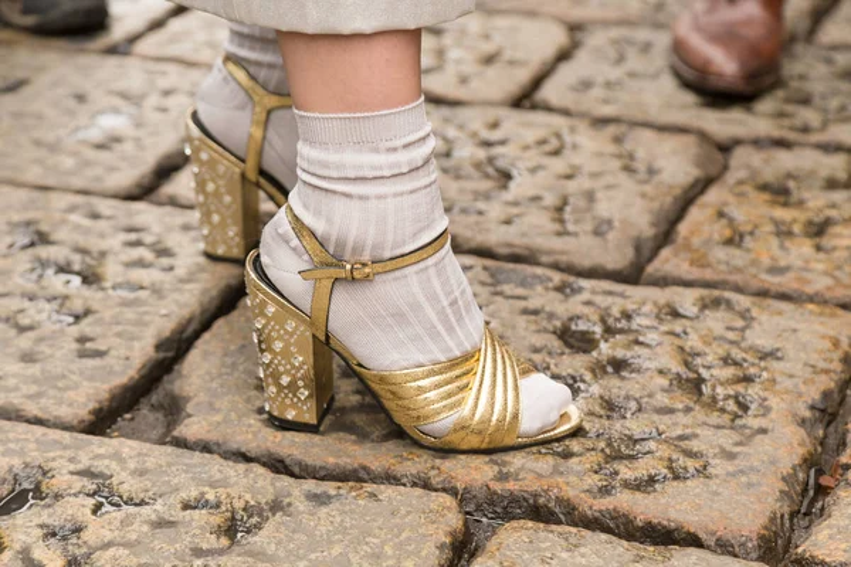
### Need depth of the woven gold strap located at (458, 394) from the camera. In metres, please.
approx. 1.140 metres

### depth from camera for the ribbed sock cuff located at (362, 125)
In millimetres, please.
approx. 1080 millimetres

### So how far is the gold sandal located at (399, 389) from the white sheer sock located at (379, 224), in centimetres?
approx. 11.4 centimetres

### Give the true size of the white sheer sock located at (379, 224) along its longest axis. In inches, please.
approx. 10.2 inches

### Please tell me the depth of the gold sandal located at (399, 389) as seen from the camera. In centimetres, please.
approx. 113.6 centimetres

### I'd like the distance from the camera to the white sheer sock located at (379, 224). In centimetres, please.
approx. 110.5 centimetres

